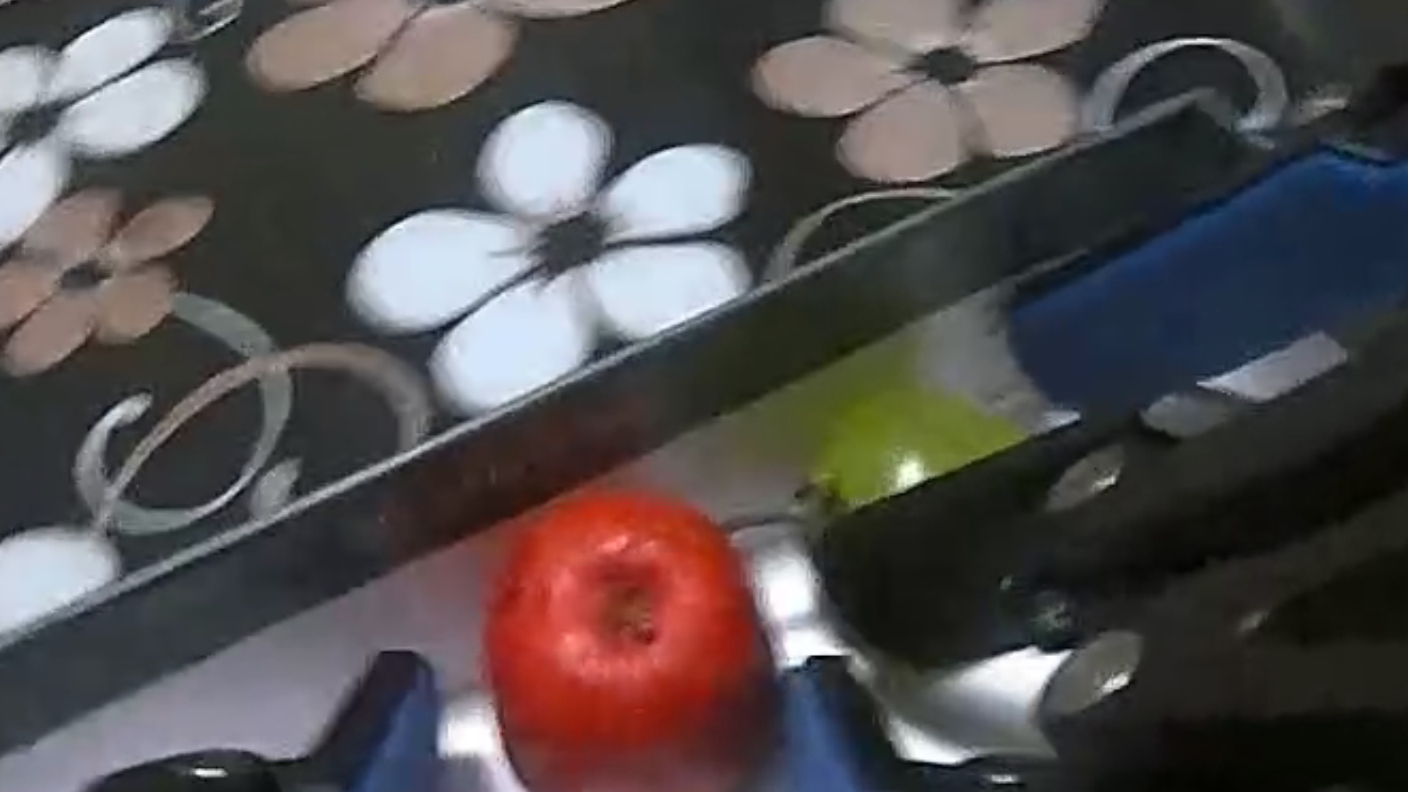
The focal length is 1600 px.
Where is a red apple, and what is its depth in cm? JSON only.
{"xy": [621, 624], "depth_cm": 15.4}
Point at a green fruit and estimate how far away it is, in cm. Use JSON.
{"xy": [884, 421], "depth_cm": 17.6}
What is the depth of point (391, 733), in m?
0.123
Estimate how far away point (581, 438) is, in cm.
17.0
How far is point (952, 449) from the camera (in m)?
0.174
